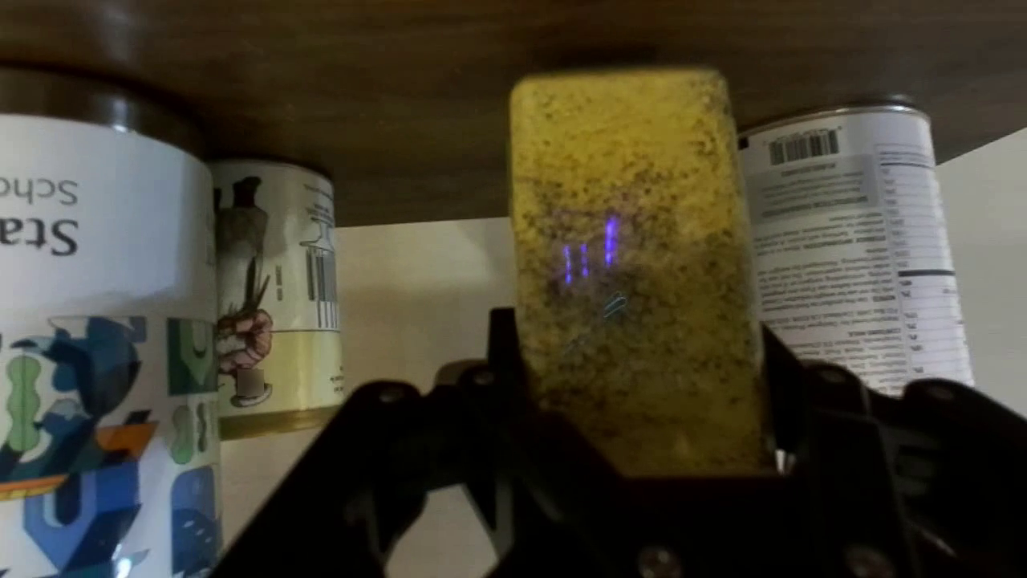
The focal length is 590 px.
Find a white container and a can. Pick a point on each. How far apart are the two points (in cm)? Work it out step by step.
White container: pixel (279, 338), depth ≈ 20.8 cm
Can: pixel (850, 238), depth ≈ 21.2 cm
Gap in the image plane ≈ 20.7 cm
Depth gap = 21.2 - 20.8 = 0.4 cm
Total distance = √(gap in the image plane² + depth gap²) = √(20.7² + 0.4²) = 20.7 cm
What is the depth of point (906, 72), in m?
0.198
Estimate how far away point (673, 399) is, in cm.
12.7
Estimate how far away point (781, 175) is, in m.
0.220
